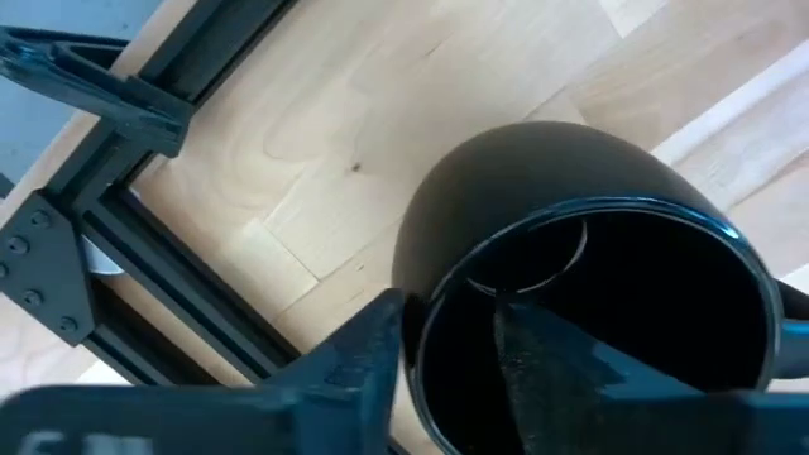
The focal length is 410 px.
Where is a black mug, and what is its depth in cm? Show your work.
Pixel: (551, 215)
Opposite edges: (404, 317), (737, 231)
Size in the image = sqrt((737 - 404)**2 + (317 - 231)**2) = 344 px
Physical size ~ 6.5 cm
Distance from the camera = focal length * physical size / size in the image = 410 * 6.5 / 344 = 7.7 cm
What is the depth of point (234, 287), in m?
0.205
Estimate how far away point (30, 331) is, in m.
0.197
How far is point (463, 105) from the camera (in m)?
0.172
